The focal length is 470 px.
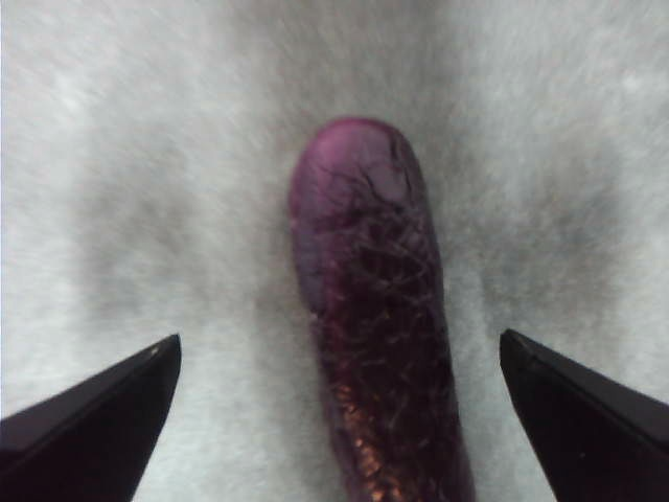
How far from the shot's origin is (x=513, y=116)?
0.538ft

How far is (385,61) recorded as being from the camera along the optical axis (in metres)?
0.167

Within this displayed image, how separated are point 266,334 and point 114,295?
0.055 m

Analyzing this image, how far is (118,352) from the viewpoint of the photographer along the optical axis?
0.544 feet

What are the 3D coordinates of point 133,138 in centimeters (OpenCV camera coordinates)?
(-7.4, -4.0, 17.0)

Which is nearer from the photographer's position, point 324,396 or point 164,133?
point 324,396

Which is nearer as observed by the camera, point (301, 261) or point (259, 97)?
point (301, 261)

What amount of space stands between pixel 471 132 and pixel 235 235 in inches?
3.52

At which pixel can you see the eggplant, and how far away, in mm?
(376,315), 126 mm

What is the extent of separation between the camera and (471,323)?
160 mm

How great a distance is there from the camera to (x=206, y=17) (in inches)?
6.75

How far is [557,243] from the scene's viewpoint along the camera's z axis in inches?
6.31

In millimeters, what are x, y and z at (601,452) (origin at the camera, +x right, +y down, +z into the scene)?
(50, 38, 91)

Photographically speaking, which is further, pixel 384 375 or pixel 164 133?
pixel 164 133

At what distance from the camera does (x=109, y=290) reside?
0.167 meters

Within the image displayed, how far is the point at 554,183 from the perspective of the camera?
16.2 cm

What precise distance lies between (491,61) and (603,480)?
0.436 feet

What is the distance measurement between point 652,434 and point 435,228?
94mm
